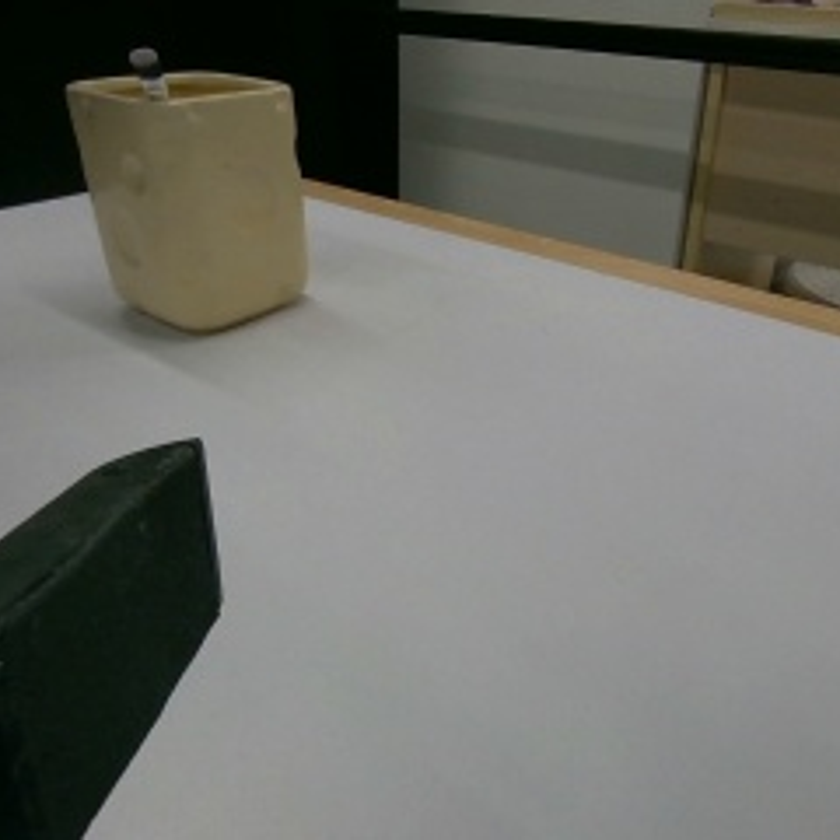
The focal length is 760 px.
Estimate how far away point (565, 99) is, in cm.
153.8
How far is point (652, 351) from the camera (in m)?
0.37
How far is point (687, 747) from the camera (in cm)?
18.1
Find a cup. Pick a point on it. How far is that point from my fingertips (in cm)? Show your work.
Where the fingertips would meet: pixel (562, 463), depth ≈ 11.2 cm
Cup: pixel (197, 194), depth ≈ 34.1 cm
Ahead = object depth - fingertip depth = 34.1 - 11.2 = 22.9 cm
Right of the fingertips ≈ -14.6 cm
Down from the fingertips ≈ -10.8 cm
Straight-line distance = √(ahead² + right² + down²) = √(22.9² + (-14.6)² + (-10.8)²) = 29.2 cm
